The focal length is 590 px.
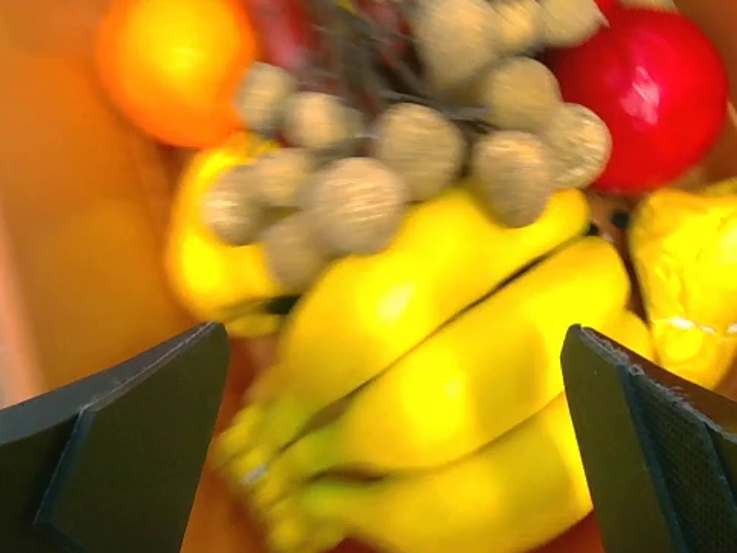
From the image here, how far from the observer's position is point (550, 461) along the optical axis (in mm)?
170

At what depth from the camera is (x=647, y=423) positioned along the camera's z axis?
97 mm

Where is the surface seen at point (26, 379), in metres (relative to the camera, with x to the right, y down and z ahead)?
(-0.088, 0.027, 0.157)

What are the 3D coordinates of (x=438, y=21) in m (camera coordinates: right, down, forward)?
(0.019, -0.067, 0.154)

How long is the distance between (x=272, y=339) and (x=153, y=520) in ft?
0.56

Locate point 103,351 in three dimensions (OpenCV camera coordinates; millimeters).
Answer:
(-84, 24, 192)

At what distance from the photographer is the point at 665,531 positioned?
9.0 cm

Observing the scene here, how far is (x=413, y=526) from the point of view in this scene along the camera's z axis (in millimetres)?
170

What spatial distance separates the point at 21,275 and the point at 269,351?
0.406 feet

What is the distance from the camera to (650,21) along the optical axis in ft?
0.72

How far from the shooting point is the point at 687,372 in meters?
0.23

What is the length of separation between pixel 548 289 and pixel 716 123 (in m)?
0.12

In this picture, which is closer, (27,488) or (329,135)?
(27,488)

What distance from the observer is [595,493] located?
0.12 m

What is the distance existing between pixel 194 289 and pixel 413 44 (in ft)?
0.42

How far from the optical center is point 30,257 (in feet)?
0.58

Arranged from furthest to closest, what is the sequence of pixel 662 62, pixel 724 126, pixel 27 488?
pixel 724 126 → pixel 662 62 → pixel 27 488

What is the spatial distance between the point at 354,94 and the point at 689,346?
6.45 inches

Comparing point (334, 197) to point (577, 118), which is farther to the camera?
point (577, 118)

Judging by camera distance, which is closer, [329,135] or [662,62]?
[329,135]

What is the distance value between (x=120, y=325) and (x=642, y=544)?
17.2 cm

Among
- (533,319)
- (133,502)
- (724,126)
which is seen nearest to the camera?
(133,502)

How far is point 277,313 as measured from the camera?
0.851 feet
